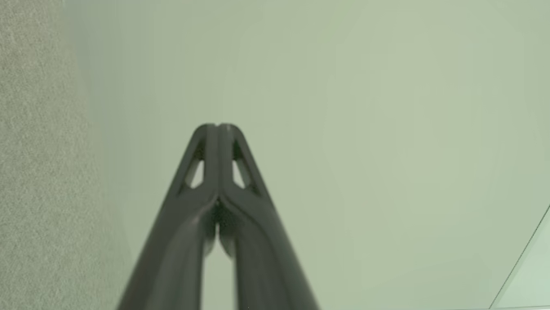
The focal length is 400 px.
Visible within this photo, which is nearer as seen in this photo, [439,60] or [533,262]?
[439,60]

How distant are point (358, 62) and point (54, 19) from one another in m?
0.566

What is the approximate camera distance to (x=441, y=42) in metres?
0.756

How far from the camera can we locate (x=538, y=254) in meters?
1.253

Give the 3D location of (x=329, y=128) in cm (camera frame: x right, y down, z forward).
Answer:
(10.7, -5.7, 83.1)

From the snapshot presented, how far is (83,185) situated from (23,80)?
0.135m

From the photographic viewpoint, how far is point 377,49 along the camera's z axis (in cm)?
73.8

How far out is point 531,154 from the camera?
98.2 cm

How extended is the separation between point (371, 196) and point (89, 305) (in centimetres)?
73.8

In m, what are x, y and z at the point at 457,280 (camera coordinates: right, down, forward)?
(0.513, 0.353, 1.271)

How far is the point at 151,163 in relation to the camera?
2.677ft

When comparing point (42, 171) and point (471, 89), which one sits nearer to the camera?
point (42, 171)

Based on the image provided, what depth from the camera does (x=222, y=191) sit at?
0.083 m

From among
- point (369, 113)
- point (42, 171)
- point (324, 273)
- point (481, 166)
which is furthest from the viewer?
point (324, 273)

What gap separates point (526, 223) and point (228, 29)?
945 millimetres

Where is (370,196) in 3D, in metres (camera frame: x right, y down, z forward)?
(0.215, 0.093, 0.986)

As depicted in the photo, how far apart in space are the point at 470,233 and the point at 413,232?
160mm

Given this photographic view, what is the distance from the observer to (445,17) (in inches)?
28.63

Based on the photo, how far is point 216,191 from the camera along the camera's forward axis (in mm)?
83

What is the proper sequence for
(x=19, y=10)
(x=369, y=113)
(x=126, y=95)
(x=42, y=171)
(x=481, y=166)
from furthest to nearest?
(x=481, y=166), (x=369, y=113), (x=126, y=95), (x=42, y=171), (x=19, y=10)

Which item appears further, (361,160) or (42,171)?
(361,160)

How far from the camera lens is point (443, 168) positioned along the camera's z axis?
96.3 centimetres

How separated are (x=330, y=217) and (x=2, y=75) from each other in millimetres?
868
